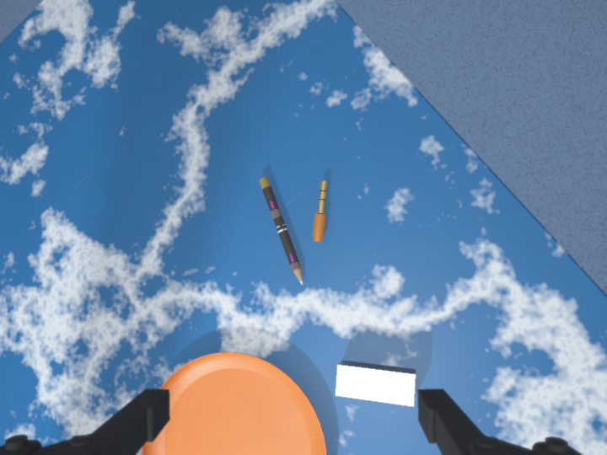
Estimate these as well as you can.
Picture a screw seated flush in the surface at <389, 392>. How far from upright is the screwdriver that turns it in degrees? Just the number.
0
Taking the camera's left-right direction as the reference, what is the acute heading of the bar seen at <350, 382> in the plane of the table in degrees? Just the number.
4
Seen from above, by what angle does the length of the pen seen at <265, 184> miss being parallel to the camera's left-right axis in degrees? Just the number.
69
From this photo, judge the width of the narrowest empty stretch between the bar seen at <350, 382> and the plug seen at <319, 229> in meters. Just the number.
0.101
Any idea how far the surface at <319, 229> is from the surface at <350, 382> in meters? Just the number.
0.127
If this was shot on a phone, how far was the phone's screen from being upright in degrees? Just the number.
75
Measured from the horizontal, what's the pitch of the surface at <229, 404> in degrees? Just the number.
0
